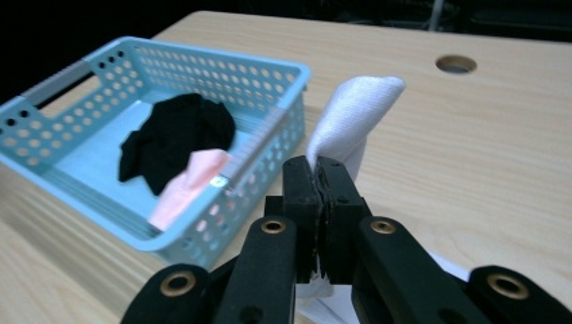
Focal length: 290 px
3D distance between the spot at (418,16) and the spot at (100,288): 83 in.
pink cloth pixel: (182,185)
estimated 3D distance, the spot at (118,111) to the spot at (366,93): 16 in.
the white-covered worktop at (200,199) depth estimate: Not in view.
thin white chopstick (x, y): Not in the image.
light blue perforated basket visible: 1.
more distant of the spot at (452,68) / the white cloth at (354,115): The spot at (452,68).
